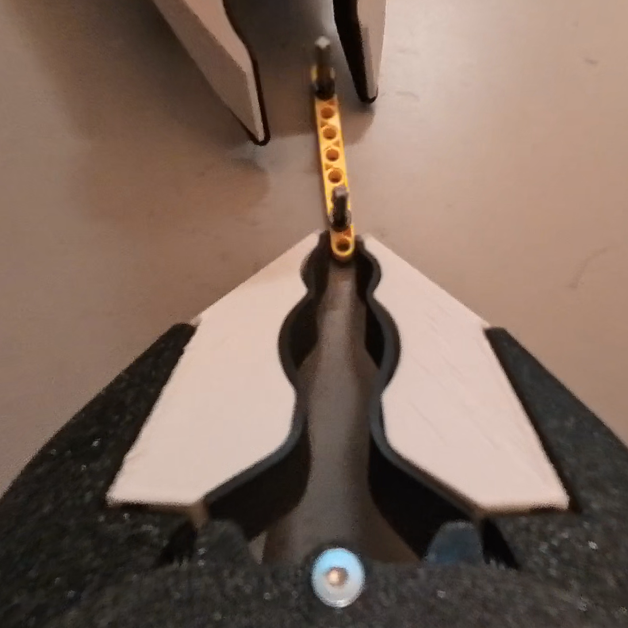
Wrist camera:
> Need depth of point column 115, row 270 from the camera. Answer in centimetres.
Roughly 16.2 centimetres
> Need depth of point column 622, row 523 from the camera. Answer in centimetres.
Roughly 6.0 centimetres
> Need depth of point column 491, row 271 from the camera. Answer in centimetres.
Roughly 14.9 centimetres
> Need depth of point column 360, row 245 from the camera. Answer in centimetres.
Roughly 13.0 centimetres
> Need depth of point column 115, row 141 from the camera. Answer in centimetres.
Roughly 17.0 centimetres
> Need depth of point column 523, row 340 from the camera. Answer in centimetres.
Roughly 14.5 centimetres
